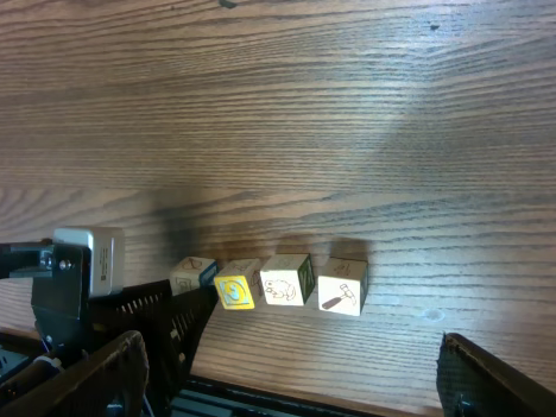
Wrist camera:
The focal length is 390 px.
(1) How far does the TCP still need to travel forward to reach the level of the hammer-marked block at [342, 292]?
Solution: Around 15.1 cm
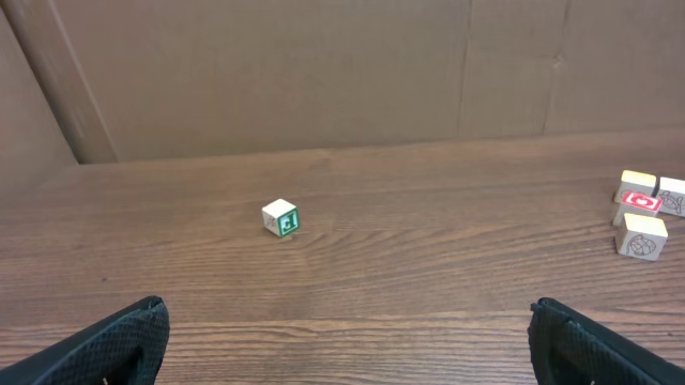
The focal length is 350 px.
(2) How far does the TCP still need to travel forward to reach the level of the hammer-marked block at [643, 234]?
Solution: Around 19.7 cm
